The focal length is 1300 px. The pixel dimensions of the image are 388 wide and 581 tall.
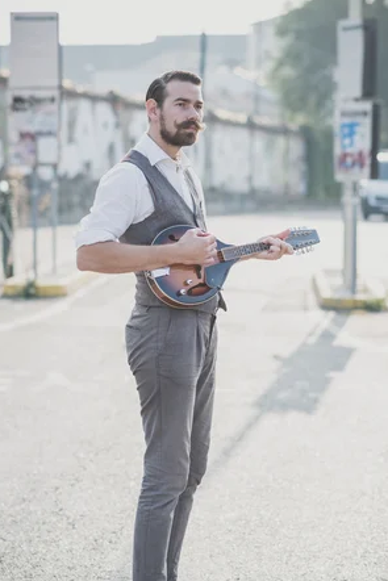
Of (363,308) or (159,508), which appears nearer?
(159,508)

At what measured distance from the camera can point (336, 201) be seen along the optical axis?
59.6 metres

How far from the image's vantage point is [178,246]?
4.07 meters

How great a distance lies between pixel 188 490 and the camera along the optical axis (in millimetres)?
4476

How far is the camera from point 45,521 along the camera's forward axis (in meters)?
5.73

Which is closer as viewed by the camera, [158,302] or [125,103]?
[158,302]

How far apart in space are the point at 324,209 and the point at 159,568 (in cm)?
4636

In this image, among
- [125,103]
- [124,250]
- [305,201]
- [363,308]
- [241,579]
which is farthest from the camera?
[305,201]

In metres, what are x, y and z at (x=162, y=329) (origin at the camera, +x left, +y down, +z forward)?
(0.10, 0.12, 4.17)

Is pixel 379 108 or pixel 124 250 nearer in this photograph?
pixel 124 250

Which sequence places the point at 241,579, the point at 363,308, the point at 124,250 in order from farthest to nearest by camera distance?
the point at 363,308 → the point at 241,579 → the point at 124,250

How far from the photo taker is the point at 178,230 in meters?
4.16

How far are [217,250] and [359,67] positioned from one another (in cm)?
1073

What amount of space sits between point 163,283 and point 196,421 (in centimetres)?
58

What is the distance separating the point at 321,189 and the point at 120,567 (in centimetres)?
5706

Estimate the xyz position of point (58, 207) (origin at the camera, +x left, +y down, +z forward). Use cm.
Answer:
(370, -228, 3546)

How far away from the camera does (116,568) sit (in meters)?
5.02

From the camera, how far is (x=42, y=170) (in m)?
34.0

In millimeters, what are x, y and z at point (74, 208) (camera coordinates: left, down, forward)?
(3424, -2351, 37149)

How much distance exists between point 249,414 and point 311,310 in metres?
5.85

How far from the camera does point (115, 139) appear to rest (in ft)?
131

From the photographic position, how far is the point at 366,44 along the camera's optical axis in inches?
573

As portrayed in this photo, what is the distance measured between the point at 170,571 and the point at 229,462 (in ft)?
8.04
